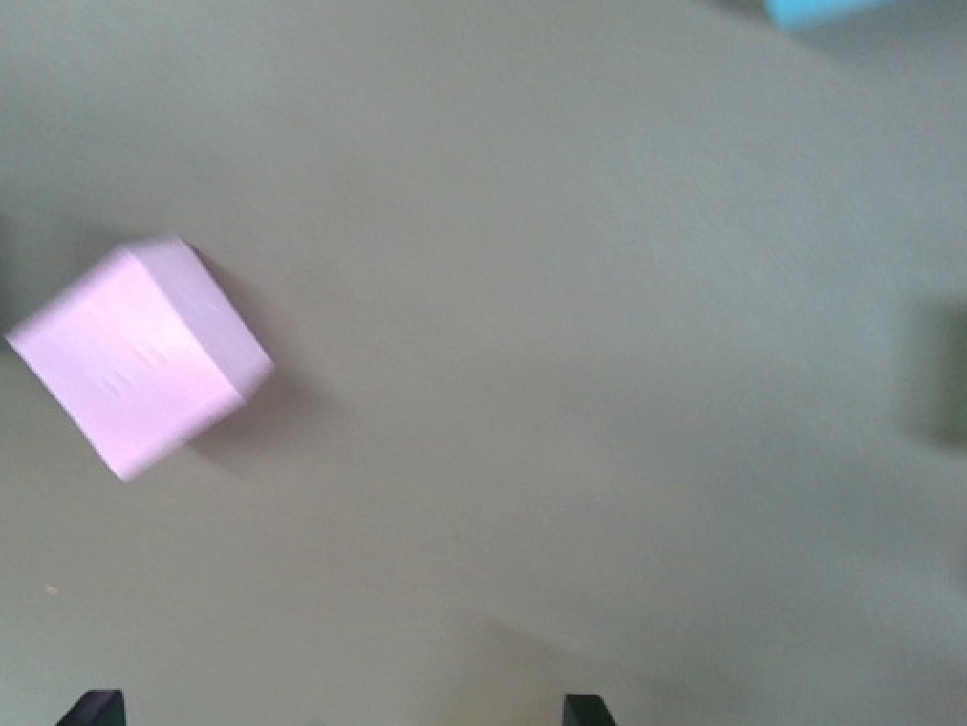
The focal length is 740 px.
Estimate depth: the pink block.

27.0 centimetres

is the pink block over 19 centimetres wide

Nope

